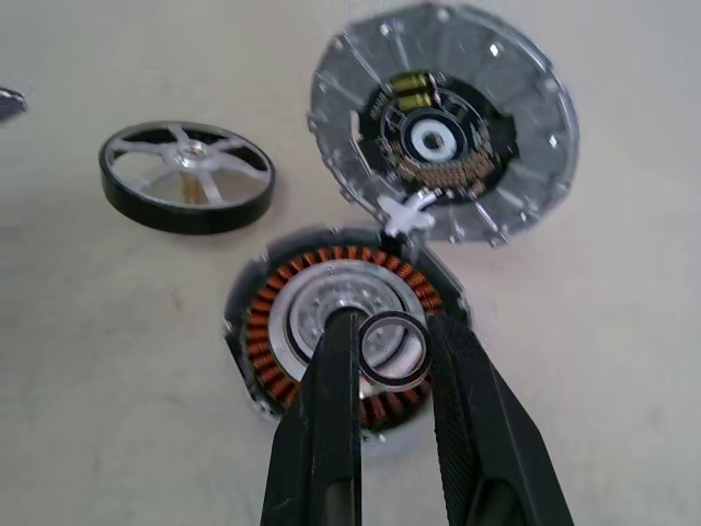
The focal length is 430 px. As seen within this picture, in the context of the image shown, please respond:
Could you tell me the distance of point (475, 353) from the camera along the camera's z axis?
81mm

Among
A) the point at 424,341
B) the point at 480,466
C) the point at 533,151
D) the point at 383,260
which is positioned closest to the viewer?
the point at 480,466

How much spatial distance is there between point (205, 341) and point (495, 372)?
0.426ft

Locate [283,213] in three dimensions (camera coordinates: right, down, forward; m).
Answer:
(-0.034, -0.025, 0.229)

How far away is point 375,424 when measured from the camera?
14.1 centimetres

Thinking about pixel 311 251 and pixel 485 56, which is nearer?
pixel 485 56

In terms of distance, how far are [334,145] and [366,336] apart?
8.9cm

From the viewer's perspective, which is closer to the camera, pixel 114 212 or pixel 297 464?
pixel 297 464

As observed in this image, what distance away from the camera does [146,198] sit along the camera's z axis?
182 mm

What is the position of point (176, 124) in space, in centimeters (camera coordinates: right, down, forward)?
(-9.3, -7.4, 23.4)

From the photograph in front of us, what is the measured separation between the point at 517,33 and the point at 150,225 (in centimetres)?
15.7

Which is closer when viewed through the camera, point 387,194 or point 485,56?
point 485,56

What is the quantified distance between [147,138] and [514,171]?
0.18 m

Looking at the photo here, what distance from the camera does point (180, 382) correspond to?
0.531 feet

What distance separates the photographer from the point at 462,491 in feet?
0.21

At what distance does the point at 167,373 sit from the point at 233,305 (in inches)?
1.43

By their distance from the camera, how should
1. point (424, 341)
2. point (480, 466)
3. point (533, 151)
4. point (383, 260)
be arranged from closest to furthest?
point (480, 466), point (424, 341), point (533, 151), point (383, 260)

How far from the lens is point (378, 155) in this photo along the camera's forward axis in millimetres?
163

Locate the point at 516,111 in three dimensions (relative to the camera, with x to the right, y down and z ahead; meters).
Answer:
(0.050, -0.045, 0.128)

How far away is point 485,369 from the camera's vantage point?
0.251 feet

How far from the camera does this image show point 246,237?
216mm

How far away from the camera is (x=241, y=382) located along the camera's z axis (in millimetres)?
164

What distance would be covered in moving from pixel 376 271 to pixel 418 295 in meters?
0.02
